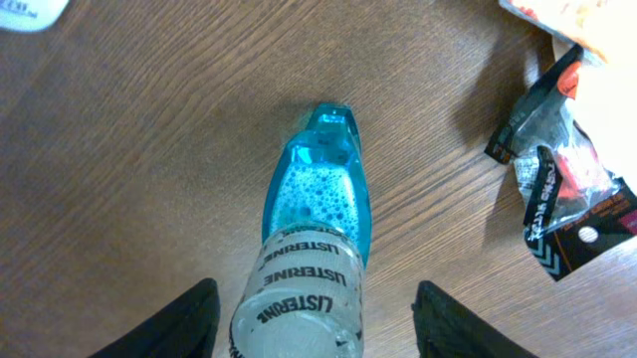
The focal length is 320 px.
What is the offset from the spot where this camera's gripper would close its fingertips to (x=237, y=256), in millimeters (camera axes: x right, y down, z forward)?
(-66, 31, 178)

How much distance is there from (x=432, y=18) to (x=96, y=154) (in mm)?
268

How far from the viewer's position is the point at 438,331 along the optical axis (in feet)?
0.25

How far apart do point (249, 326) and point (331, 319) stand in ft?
0.06

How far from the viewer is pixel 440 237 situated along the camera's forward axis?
0.25 m

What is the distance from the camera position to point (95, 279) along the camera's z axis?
30.0 centimetres

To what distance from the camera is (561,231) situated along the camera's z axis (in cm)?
22.0

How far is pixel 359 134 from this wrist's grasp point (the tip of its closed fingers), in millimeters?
152

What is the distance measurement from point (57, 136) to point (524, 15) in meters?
0.33

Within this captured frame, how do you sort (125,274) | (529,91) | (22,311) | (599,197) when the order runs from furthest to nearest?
(22,311) > (125,274) > (599,197) > (529,91)

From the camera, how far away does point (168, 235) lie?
10.79 inches

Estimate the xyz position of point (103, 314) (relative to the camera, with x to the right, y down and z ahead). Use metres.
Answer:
(-0.208, 0.134, 0.313)

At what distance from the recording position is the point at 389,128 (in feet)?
0.74

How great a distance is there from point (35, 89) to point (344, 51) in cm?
23.7

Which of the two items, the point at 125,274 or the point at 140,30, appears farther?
the point at 125,274

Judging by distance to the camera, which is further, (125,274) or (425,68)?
(125,274)

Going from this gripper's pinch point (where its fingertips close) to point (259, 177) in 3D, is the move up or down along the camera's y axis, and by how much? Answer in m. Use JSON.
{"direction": "up", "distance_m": 0.035}

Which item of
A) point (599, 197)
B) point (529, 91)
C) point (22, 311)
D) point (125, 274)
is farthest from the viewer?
point (22, 311)

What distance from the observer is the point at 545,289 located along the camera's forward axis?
25.1 cm

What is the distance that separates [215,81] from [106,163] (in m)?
0.12

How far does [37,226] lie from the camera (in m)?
0.29

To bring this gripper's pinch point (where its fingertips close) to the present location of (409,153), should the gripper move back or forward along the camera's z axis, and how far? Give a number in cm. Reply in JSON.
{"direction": "forward", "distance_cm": 13.4}

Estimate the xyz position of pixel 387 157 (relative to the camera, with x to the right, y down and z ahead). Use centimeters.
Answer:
(5.2, -1.5, 23.2)

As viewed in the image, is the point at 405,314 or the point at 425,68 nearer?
the point at 425,68

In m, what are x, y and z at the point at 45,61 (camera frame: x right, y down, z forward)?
(-0.200, -0.087, 0.237)

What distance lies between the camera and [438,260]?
0.25 m

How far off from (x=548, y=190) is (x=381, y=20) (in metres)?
0.15
